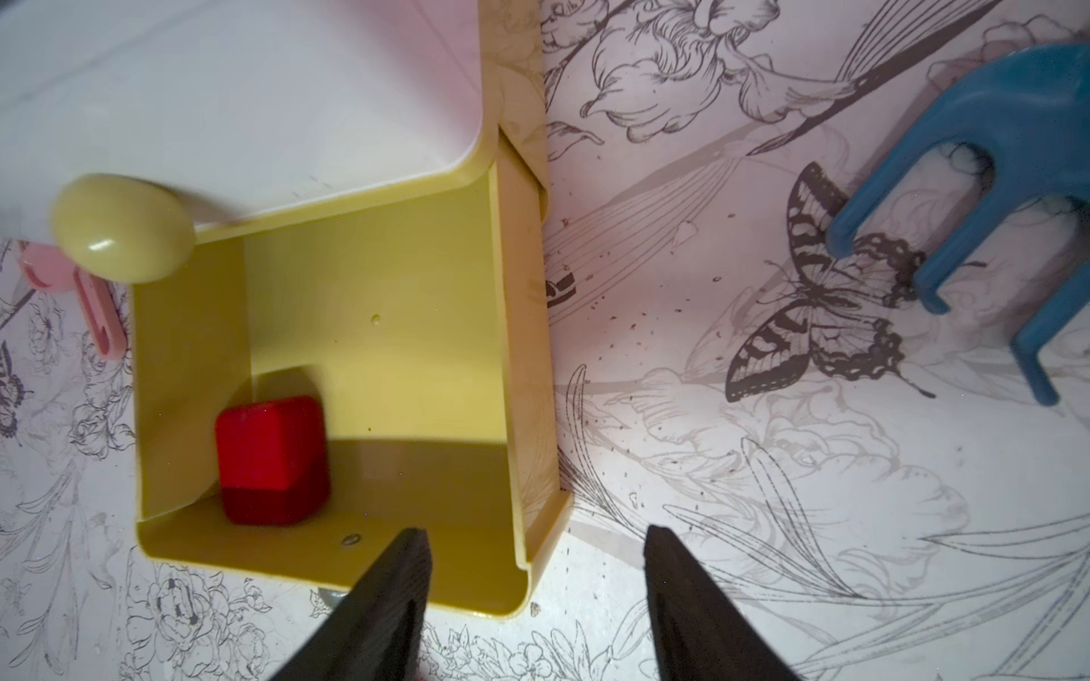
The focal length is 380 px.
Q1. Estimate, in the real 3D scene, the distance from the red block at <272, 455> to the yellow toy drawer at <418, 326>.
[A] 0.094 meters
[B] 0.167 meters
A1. A

